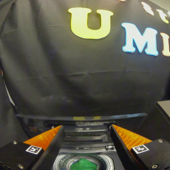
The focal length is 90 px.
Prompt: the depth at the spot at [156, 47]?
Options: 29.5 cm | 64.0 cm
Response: 64.0 cm

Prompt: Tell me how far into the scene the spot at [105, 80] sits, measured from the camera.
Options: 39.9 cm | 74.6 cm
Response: 74.6 cm

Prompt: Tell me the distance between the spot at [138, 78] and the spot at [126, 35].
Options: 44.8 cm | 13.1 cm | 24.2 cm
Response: 44.8 cm

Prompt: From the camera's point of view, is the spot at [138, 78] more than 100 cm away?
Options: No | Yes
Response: No

